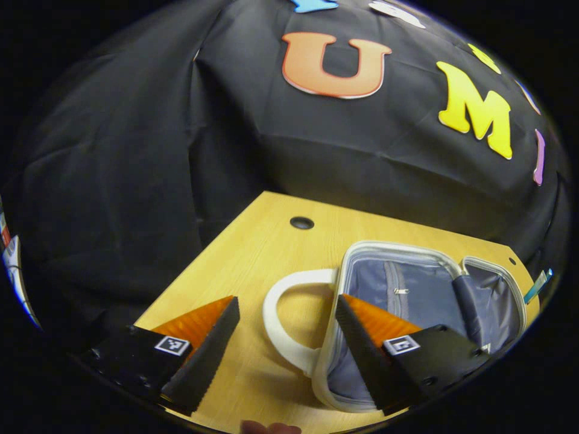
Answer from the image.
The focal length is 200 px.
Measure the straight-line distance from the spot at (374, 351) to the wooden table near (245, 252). My estimate is 23.8 centimeters.
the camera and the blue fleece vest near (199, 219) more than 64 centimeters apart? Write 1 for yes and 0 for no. I don't see a blue fleece vest.
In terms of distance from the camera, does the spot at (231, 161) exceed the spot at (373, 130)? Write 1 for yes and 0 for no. 1
